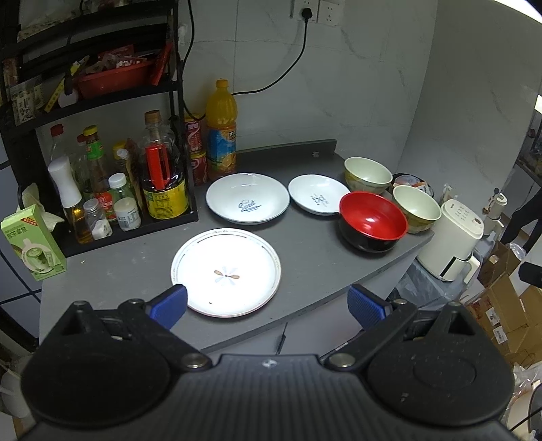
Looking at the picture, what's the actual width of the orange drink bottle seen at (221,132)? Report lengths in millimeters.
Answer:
I'd estimate 71 millimeters.
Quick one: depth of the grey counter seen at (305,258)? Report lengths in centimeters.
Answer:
It's 51.0 centimeters away.
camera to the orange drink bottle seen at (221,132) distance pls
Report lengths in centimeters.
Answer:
Estimated at 58.1 centimeters.
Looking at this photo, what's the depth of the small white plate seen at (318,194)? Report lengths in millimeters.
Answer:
Maybe 671 millimeters.
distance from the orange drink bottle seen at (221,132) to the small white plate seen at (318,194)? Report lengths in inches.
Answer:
Around 11.9 inches, point to point.
